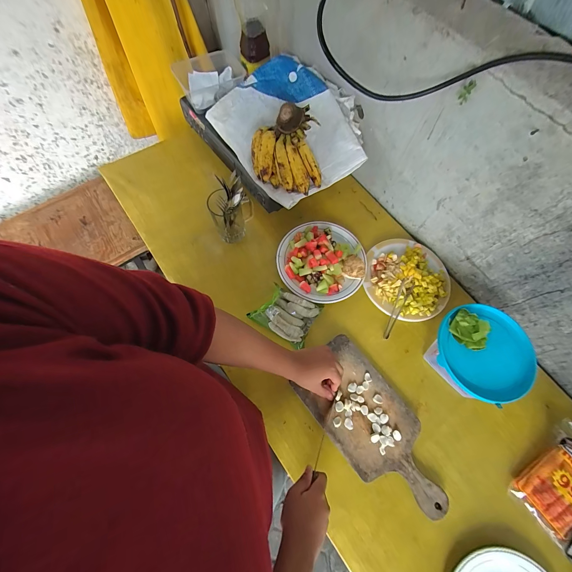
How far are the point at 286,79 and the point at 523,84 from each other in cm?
49.9

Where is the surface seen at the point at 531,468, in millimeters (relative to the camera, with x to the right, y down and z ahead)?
(489, 363, 536)

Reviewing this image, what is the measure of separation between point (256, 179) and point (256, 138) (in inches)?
3.54

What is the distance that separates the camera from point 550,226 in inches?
18.34

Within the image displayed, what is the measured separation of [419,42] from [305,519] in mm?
820

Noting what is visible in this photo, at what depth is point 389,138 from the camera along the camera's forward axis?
63.7 centimetres

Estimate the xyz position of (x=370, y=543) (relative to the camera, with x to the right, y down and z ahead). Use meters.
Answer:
(0.157, 0.476, 0.496)

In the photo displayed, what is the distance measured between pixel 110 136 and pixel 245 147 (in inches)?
29.14

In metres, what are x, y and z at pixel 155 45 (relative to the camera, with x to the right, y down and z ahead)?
(-0.392, -0.726, 0.809)

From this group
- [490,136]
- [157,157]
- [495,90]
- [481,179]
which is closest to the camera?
[495,90]

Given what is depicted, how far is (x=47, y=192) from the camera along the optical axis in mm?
1089

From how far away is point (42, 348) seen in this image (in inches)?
6.19

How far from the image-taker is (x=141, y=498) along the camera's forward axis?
0.159 metres

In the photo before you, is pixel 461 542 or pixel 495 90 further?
pixel 461 542

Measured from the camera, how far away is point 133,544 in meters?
0.146

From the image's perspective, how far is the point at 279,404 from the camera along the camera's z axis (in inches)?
22.63

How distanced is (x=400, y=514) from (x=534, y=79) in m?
0.748

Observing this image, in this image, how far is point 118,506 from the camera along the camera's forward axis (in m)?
0.150

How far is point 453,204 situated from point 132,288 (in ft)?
2.113

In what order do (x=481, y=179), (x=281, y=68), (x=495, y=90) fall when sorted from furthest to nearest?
(x=281, y=68)
(x=481, y=179)
(x=495, y=90)

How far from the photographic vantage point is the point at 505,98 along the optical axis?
41.7cm

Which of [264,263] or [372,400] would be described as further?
[264,263]

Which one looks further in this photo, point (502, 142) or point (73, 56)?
point (73, 56)
